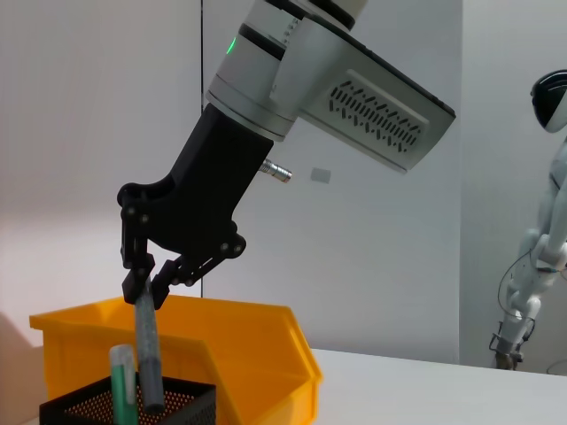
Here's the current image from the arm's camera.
For this photo, is the surface at 62,159 or the surface at 414,19 closer to the camera? Answer: The surface at 62,159
Determine the distance from the surface at 414,19 to the surface at 551,143. Answer: Approx. 173.9 centimetres
the surface at 55,288 vs the surface at 551,143, which is further away Answer: The surface at 551,143
Please give distance of the surface at 250,402 from the surface at 55,288. Answer: Approx. 24.4 centimetres
I'd like the distance from the camera to the surface at 250,402. Answer: Approx. 49.6 centimetres
Tell me the distance from the viewpoint to the surface at 190,73. Answer: Approx. 84.4 centimetres
